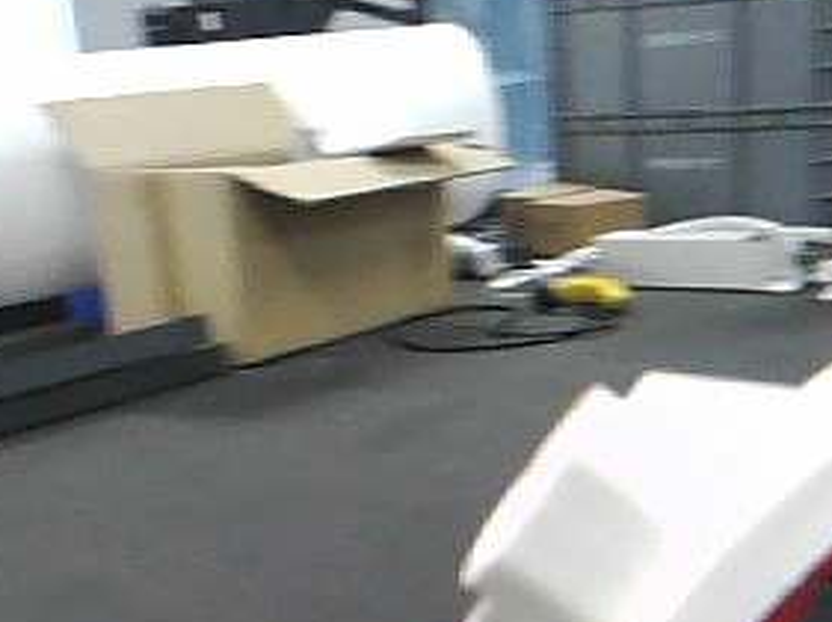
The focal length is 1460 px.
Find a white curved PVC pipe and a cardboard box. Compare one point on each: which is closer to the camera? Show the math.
White curved PVC pipe: at (670, 513), depth ~ 10.1 cm
Cardboard box: at (229, 229), depth ~ 188.3 cm
Depths: 10.1 < 188.3
Closer to the camera: white curved PVC pipe
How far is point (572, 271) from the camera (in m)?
2.384
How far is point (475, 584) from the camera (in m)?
0.111
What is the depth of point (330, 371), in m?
1.901
